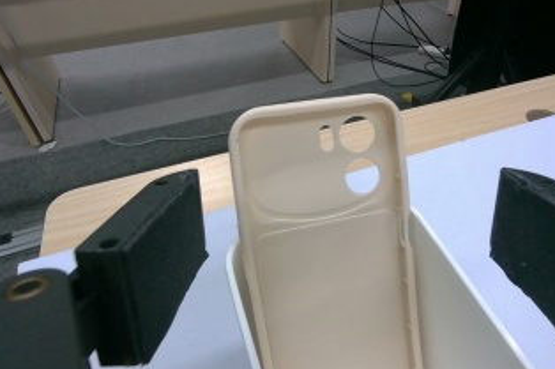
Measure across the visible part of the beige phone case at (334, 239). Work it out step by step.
True size ≈ 8.3 cm
Edges: (242, 248), (408, 232)
Size in the image = √((408 − 242)² + (248 − 232)²) = 167 px
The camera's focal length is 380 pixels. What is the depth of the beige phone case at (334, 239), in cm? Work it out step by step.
Distance from the camera = focal length × true size ÷ size in the image = 380 × 8.3 ÷ 167 = 18.9 cm
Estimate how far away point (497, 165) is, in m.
0.37
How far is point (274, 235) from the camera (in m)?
0.18
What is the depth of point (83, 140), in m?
1.48
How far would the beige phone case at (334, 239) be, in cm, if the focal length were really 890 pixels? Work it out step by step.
Distance from the camera = focal length × true size ÷ size in the image = 890 × 8.3 ÷ 167 = 44.2 cm
